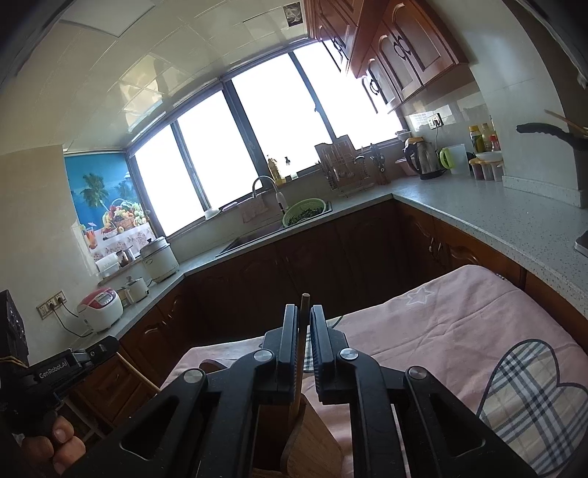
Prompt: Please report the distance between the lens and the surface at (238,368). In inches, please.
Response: 2.6 in

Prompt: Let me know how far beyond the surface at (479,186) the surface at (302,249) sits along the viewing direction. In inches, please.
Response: 23.3 in

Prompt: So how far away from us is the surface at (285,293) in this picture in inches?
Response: 50.2 in

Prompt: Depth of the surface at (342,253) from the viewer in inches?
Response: 45.9 in

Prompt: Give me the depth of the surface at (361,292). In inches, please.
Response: 47.9 in

